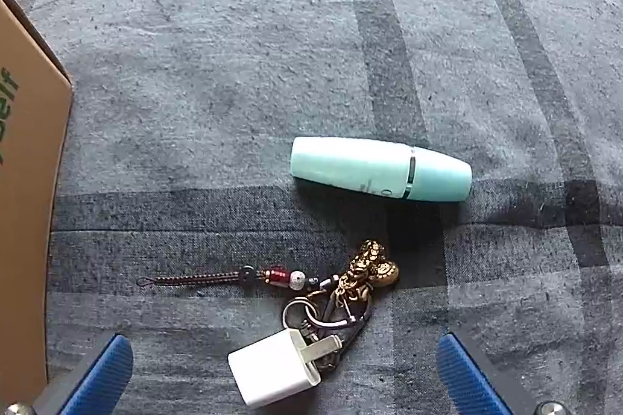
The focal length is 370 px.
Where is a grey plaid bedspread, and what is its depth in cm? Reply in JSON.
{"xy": [294, 50], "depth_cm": 20.2}
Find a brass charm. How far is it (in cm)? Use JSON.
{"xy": [342, 297], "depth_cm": 16.7}
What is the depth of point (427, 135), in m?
0.18
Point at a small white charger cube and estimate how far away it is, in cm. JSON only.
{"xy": [273, 369], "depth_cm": 14.2}
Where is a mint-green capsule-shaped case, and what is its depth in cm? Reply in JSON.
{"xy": [382, 168], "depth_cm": 16.4}
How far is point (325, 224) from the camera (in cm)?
17.8
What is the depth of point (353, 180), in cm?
16.9
